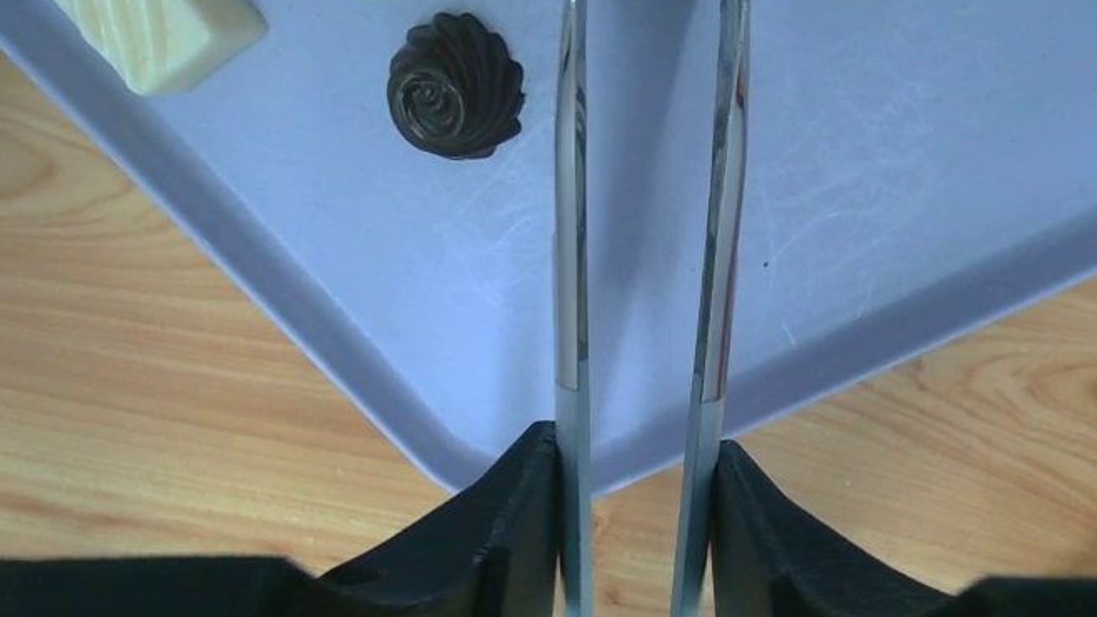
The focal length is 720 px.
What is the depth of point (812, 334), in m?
0.186
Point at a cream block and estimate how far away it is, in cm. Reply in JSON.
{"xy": [159, 10], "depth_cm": 13.5}
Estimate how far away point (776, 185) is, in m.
0.165
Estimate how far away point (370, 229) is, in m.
0.174
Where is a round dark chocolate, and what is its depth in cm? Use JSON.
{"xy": [454, 70], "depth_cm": 14.1}
